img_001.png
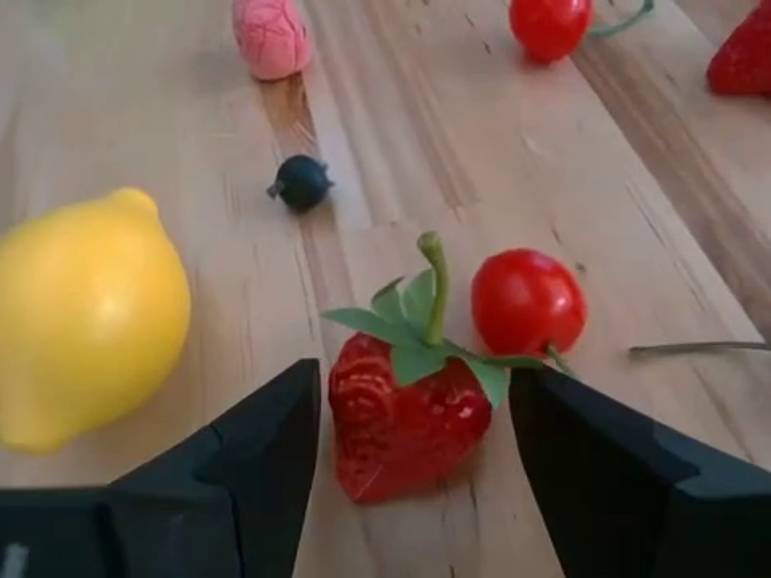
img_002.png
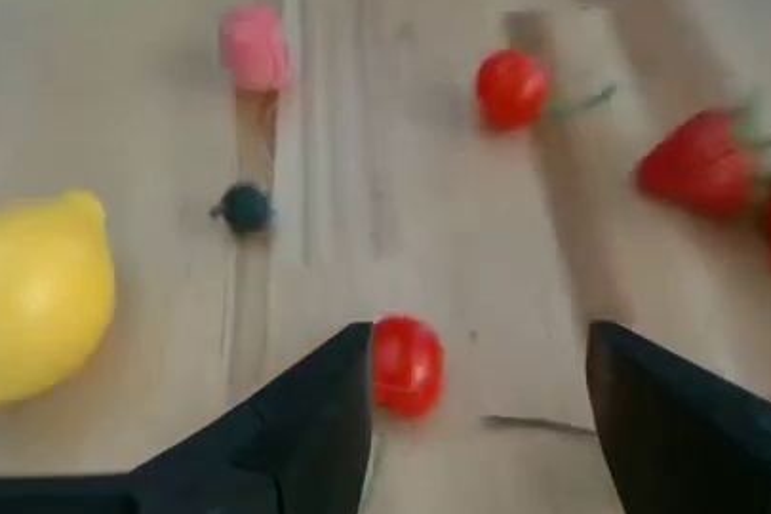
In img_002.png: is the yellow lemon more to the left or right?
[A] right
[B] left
B
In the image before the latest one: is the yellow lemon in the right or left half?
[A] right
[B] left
B
